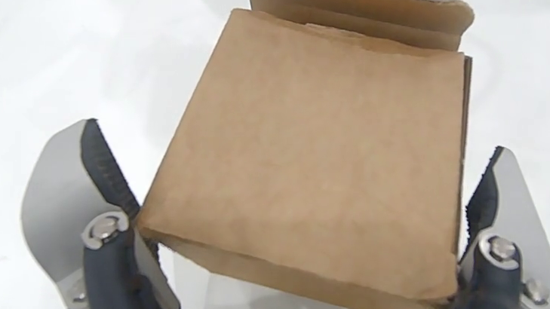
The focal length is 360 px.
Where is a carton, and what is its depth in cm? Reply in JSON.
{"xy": [310, 170], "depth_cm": 9.7}
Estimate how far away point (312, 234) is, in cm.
8.8
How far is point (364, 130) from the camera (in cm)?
10.3
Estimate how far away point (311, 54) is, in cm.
11.8
